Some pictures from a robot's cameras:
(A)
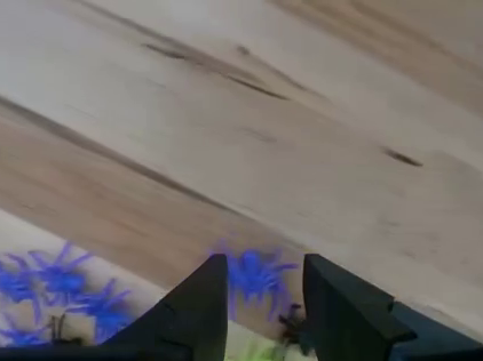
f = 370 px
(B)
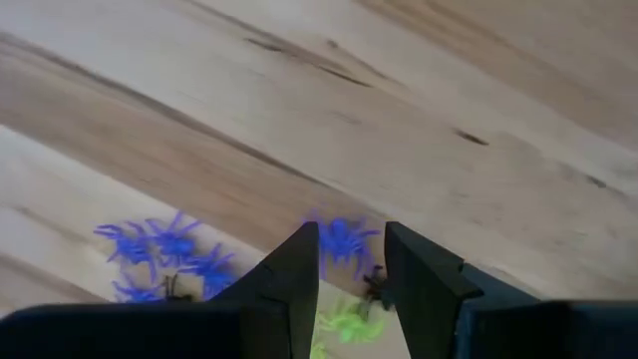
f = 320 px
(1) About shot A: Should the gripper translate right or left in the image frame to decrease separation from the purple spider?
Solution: left
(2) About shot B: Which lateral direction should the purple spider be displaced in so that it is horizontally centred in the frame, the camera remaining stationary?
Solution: right
